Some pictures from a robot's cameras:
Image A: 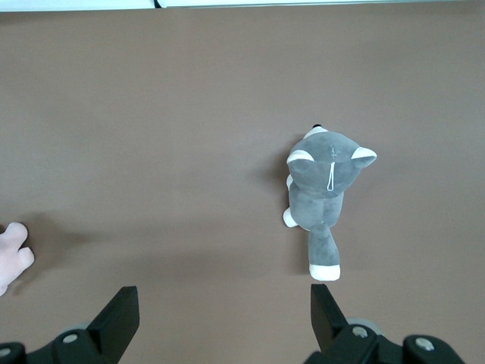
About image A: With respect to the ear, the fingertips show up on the left side of the frame.
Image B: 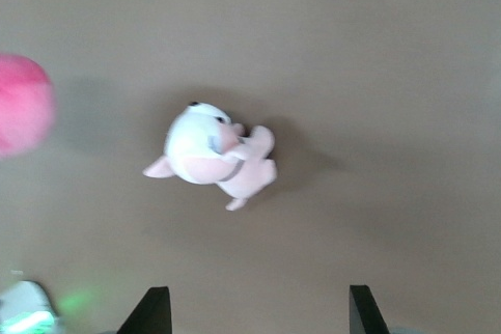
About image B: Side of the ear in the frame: left.
